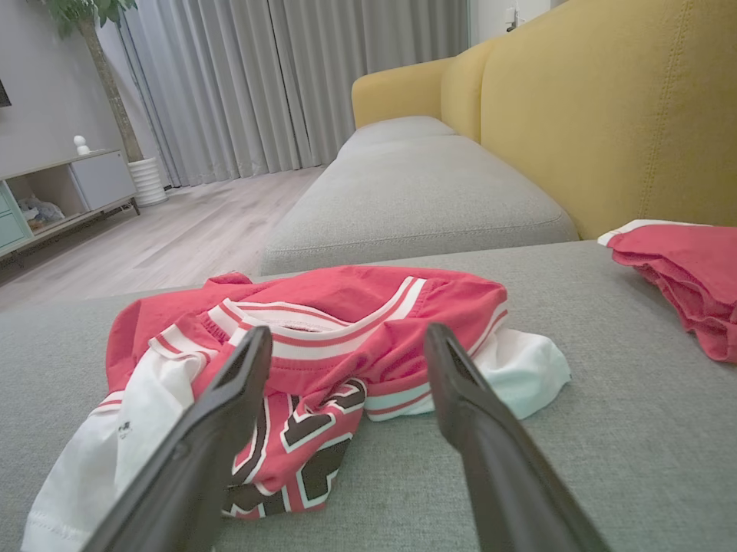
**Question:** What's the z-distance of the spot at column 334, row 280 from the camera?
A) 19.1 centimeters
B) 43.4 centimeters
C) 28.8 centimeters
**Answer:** C

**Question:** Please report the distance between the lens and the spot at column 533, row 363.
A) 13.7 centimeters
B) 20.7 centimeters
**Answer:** B

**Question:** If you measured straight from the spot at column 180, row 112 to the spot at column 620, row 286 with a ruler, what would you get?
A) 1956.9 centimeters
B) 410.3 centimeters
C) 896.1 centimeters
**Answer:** B

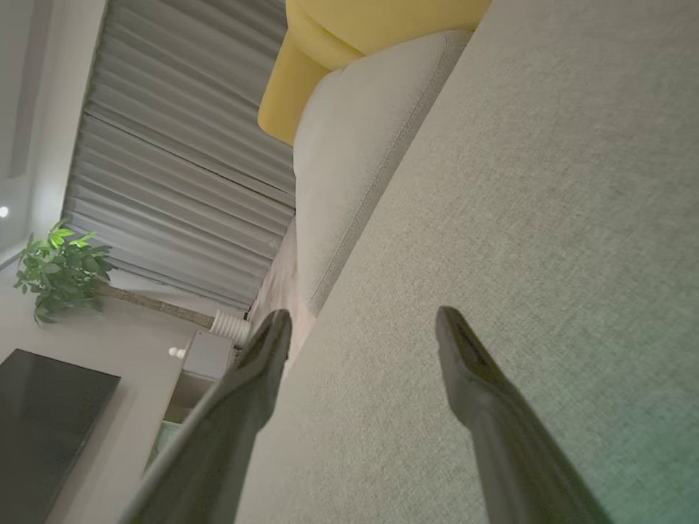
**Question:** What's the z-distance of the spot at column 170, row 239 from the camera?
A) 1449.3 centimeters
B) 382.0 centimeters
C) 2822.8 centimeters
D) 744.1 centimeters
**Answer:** B

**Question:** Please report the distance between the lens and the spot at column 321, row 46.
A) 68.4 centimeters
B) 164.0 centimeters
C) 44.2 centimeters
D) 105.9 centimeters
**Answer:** B

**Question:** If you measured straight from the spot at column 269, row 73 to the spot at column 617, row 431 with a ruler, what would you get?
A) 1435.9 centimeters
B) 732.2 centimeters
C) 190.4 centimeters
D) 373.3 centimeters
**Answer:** D

